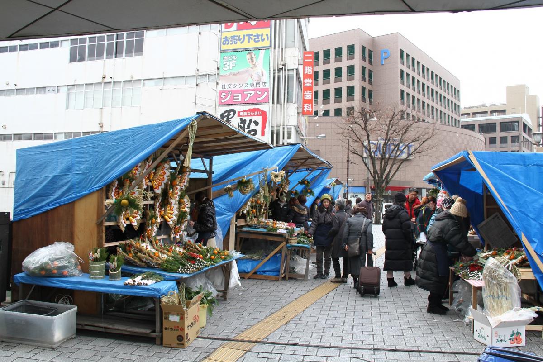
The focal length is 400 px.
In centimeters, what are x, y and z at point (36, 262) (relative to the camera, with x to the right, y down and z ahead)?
(-293, 102, 495)

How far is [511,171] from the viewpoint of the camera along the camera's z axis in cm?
562

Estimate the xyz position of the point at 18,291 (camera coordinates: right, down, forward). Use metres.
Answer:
(-3.73, 1.63, 5.85)

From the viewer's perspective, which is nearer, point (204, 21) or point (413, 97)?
point (204, 21)

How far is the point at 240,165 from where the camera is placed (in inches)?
362

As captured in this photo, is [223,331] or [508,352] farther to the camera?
[223,331]

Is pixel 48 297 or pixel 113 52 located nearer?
pixel 48 297

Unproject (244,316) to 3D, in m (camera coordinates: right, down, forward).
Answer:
(-0.41, 2.05, 6.00)

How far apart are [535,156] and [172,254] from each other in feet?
18.0

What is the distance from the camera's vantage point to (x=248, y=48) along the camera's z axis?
933 inches

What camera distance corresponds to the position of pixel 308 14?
100 inches

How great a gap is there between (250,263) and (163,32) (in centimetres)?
2418

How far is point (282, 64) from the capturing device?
25047 millimetres

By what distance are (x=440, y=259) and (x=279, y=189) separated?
22.1 feet

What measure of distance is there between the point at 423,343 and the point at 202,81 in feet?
82.4

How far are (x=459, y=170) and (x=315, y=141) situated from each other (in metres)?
39.4

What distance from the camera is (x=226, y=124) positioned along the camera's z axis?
239 inches

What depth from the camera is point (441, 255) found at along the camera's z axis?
5.95m

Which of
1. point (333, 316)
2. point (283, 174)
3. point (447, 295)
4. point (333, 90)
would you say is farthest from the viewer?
point (333, 90)

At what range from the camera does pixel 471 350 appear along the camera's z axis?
184 inches

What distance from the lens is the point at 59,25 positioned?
2824 millimetres

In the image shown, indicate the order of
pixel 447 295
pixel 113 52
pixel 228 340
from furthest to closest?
pixel 113 52
pixel 447 295
pixel 228 340

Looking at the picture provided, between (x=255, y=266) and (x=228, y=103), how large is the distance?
53.3ft
